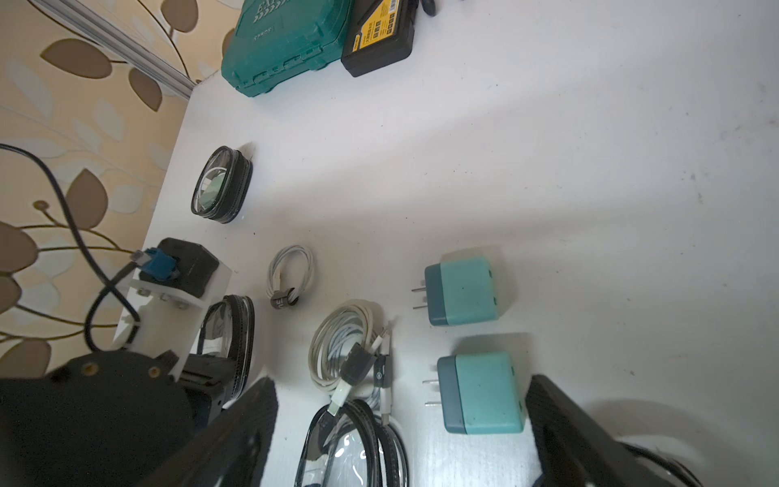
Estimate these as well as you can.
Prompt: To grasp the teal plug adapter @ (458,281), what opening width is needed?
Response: My estimate is 46 millimetres.

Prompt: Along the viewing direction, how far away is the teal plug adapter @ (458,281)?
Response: Roughly 190 millimetres from the viewpoint.

